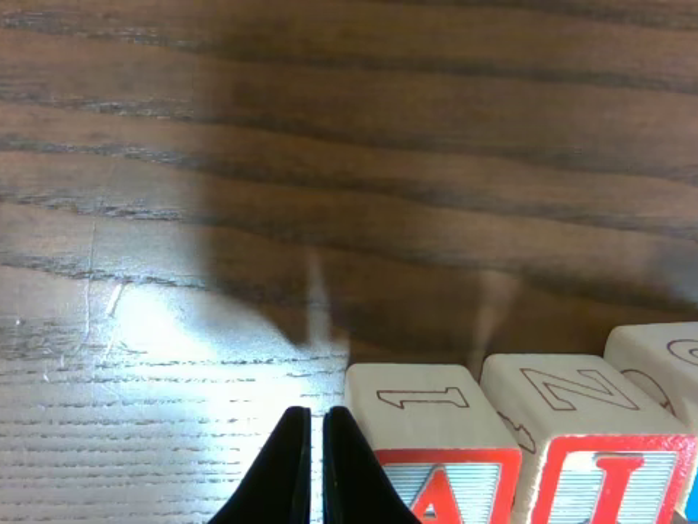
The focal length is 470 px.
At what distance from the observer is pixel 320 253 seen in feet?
0.34

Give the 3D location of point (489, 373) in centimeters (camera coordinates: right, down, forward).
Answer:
(3.2, 2.6, 11.2)

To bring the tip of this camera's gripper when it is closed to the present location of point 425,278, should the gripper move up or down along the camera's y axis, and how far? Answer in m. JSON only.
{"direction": "up", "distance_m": 0.030}

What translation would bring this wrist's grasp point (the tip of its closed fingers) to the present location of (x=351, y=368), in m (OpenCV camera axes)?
(0.009, -0.009, 0.017)

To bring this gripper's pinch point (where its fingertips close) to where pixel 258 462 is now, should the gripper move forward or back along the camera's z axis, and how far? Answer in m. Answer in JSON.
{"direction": "back", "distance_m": 0.026}

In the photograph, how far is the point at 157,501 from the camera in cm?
11.9

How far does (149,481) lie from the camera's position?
0.383 feet

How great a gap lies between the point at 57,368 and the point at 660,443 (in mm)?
126

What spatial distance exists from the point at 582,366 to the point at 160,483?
0.351 ft

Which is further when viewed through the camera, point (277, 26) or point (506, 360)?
point (506, 360)

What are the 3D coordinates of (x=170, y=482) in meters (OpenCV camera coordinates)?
(-0.046, 0.057, 0.118)

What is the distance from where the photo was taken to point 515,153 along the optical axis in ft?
0.34

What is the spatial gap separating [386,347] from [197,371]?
4.5 cm

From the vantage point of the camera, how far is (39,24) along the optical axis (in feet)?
0.27

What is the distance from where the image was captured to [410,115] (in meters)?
0.10

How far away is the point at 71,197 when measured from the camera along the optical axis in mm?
92

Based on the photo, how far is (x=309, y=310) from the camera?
10.7cm

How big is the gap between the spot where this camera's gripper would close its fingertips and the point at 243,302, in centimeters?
3.1

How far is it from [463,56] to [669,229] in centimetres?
6.3

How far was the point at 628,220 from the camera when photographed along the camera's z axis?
0.364 feet

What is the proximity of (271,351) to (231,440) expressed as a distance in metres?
0.03

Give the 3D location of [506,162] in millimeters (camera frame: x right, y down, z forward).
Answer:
(33, -21, 103)

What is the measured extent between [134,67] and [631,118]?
0.334 feet
